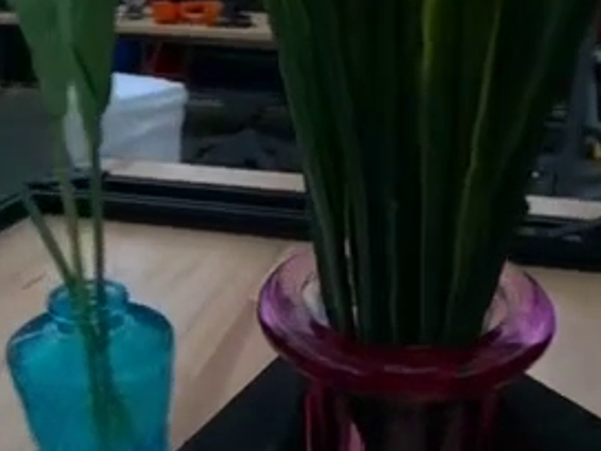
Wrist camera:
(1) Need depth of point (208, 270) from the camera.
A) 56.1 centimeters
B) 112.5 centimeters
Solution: A
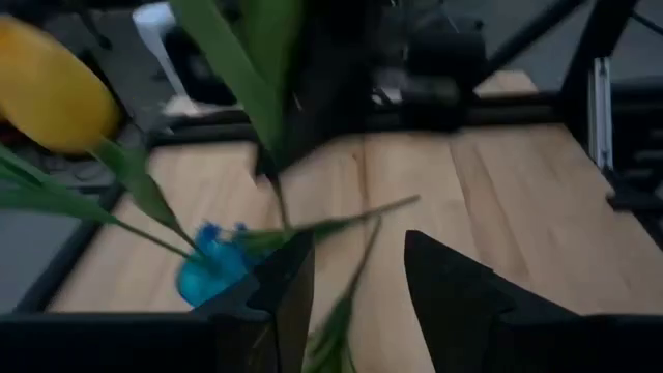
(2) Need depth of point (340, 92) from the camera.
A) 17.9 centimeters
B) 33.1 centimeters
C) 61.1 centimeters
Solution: A
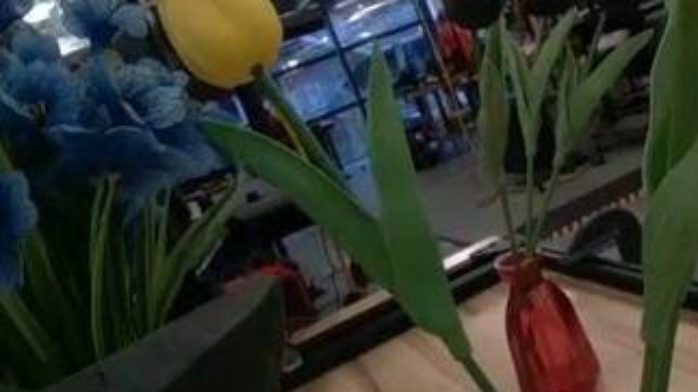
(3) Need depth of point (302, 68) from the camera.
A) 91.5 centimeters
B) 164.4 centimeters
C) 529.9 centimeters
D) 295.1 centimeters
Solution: C
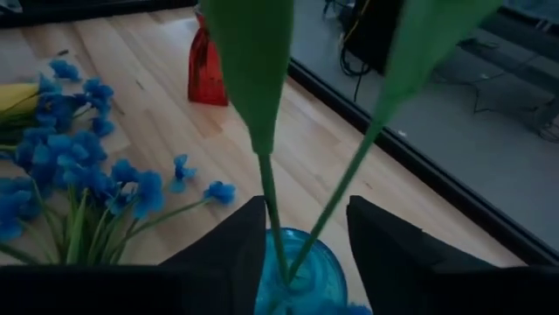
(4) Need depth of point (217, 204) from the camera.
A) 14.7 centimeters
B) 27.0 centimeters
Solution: B
